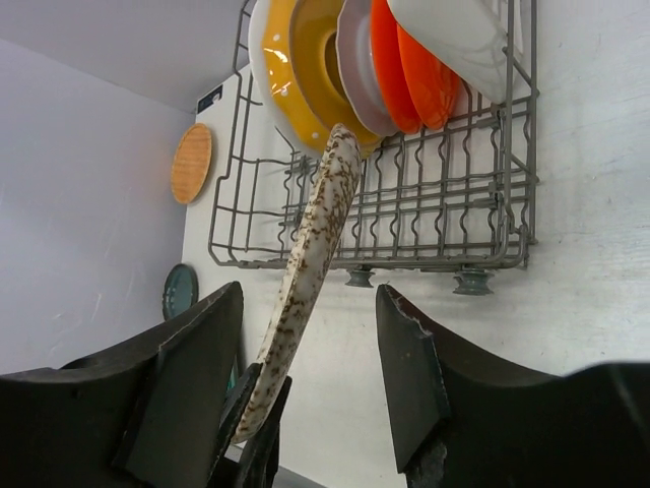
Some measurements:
Query: Left or right: which way must the jaws travel to line up with the pale speckled plate at column 335, row 188?
Result: Right.
Query: How far is the yellow plate at column 315, row 17 from my fingertips?
Result: 13.7 in.
Query: Looking down the gripper's axis, how far ahead of the tips is the pale speckled plate at column 335, row 188?
Result: 1.6 in.
